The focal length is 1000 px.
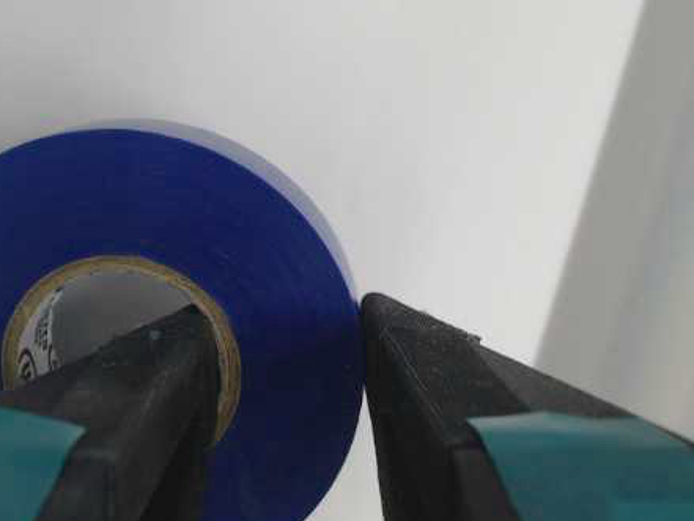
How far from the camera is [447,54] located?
179 millimetres

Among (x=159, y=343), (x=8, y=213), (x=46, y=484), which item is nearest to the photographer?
(x=46, y=484)

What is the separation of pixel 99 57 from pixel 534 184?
81 mm

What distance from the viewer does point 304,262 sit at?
0.143 metres

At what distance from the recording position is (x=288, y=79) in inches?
7.02

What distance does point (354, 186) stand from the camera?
18.0 centimetres

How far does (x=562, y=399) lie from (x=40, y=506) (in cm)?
5.2

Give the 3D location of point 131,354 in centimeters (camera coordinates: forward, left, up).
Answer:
(11.4, 2.5, -1.1)

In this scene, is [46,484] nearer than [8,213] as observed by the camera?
Yes

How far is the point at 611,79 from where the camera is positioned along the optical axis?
0.180 m

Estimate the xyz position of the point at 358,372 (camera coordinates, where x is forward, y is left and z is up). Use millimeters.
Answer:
(149, -2, -17)

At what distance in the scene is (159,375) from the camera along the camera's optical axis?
0.351ft

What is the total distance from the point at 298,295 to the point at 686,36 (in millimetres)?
87

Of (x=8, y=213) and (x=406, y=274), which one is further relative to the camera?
(x=406, y=274)

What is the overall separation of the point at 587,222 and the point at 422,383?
0.087 metres

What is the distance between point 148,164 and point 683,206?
0.095 metres

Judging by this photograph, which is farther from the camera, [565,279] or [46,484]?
[565,279]

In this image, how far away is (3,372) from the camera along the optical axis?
147 millimetres

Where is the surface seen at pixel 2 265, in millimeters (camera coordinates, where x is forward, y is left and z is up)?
(143, 50, -1)

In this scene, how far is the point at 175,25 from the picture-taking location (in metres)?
0.177

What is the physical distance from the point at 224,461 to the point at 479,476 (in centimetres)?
7.8

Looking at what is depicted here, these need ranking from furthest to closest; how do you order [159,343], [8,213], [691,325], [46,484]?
[691,325]
[8,213]
[159,343]
[46,484]

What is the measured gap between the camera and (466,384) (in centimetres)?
10.3
